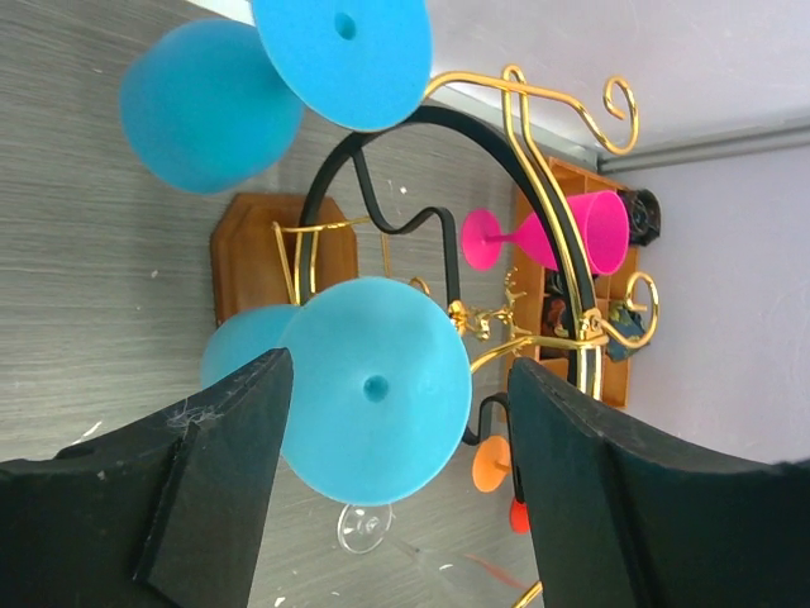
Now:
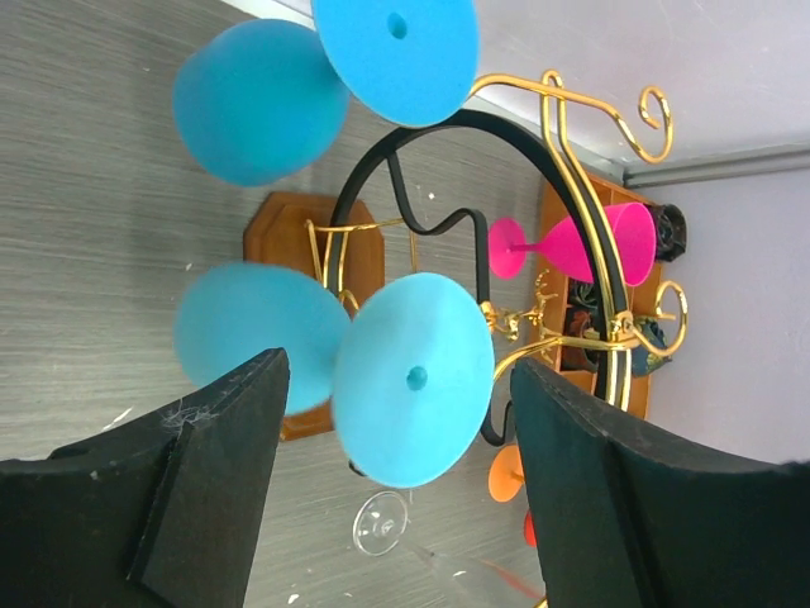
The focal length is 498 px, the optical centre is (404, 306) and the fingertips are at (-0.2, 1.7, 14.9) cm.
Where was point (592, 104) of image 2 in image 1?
[556, 98]
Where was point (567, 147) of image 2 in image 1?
[531, 143]
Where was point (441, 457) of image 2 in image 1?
[419, 468]
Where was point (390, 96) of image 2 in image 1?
[339, 100]
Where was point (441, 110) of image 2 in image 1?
[394, 114]
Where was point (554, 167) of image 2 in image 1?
[518, 165]
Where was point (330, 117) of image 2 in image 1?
[285, 118]
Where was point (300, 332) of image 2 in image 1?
[274, 337]
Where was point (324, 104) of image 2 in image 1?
[278, 106]
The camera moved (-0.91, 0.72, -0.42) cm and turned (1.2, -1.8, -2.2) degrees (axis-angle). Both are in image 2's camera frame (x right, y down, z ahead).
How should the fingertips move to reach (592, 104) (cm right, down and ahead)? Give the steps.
Match in image 1: (556, 98)
Lens distortion: small, but the shift is too small to rely on once the turn is undone
Estimated depth ≈ 26.9 cm
Right of the camera ≈ 10.3 cm
Down from the camera ≈ -11.0 cm
From the fingertips = (right, down, depth) − fingertips = (10.3, -11.0, 26.9) − (-0.2, 1.7, 14.9) = (10.5, -12.7, 12.0) cm
If I closed now, would that point be between the fingertips? no
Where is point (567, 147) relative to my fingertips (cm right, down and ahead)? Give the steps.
Match in image 1: (531, 143)
Lens distortion: small, but the shift is too small to rely on once the turn is undone
Estimated depth ≈ 25.8 cm
Right of the camera = (x − centre x) × depth ÷ focal length = (567 − 404) × 25.8 ÷ 498 = 8.4 cm
Down from the camera = (y − centre y) × depth ÷ focal length = (147 − 306) × 25.8 ÷ 498 = -8.2 cm
From the fingertips = (right, down, depth) − fingertips = (8.4, -8.2, 25.8) − (-0.2, 1.7, 14.9) = (8.6, -9.9, 10.9) cm
If I closed now, would that point be between the fingertips? no
